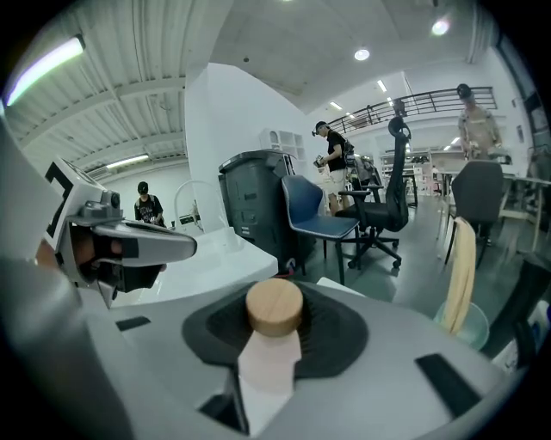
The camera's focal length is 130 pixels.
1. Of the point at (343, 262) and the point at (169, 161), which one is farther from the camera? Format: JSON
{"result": "point at (169, 161)"}
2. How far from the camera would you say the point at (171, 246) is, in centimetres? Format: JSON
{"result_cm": 11}
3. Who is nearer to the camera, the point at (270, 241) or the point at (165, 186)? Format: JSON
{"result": "point at (270, 241)"}
